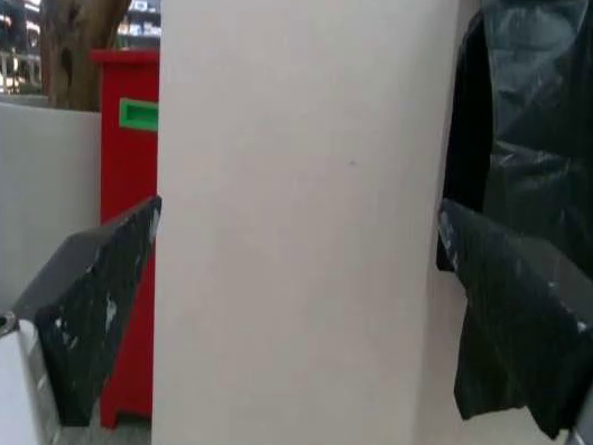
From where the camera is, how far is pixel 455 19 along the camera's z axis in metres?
0.468

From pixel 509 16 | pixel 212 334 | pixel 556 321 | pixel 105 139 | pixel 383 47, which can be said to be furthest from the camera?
pixel 105 139

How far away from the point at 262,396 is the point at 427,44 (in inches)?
17.38

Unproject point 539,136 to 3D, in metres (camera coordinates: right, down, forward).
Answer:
(0.288, -0.077, 0.450)

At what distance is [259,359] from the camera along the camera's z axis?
0.554m

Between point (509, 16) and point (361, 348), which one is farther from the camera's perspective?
point (361, 348)

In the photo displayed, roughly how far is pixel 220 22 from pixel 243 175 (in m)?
0.158

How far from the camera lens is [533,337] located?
0.087 m

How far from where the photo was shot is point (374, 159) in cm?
50.1

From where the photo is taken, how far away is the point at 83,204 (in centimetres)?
74.0

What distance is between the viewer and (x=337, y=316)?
539 mm

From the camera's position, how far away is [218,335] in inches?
21.69

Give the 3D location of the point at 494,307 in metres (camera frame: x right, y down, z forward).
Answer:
(0.051, 0.017, 0.098)

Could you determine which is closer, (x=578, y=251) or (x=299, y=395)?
(x=578, y=251)

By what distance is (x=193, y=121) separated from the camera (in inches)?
19.77

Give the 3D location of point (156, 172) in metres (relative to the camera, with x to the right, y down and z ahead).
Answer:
(-0.262, -0.070, 0.663)

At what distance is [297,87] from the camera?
1.606 feet

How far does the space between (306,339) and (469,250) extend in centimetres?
45.7

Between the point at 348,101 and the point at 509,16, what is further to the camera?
the point at 348,101

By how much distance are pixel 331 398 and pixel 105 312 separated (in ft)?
1.677

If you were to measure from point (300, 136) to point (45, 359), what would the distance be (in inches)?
17.52

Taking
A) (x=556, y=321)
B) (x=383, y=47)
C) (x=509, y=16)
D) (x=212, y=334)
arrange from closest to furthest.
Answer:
(x=556, y=321), (x=509, y=16), (x=383, y=47), (x=212, y=334)

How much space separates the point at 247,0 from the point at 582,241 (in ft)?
1.550
